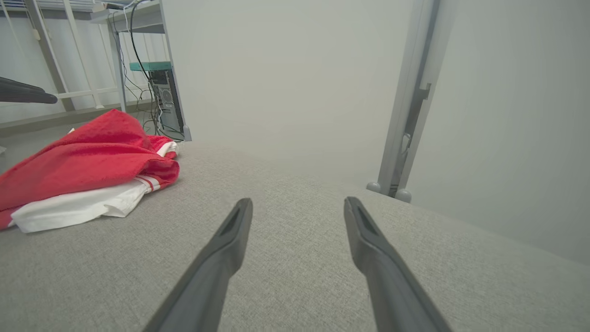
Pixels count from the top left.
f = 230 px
distance camera pixel (x=66, y=228)
Answer in cm.
Answer: Looks like 24.4cm.
Pixel (x=338, y=143) closer than pixel (x=538, y=67)? Return a boolean.
Answer: false
what is distance between pixel (x=126, y=24) and pixel (x=66, y=228)
Answer in cm.
Answer: Straight line: 139.0cm.
Farther one, pixel (x=50, y=44) or pixel (x=137, y=316)?
Answer: Pixel (x=50, y=44) is further.
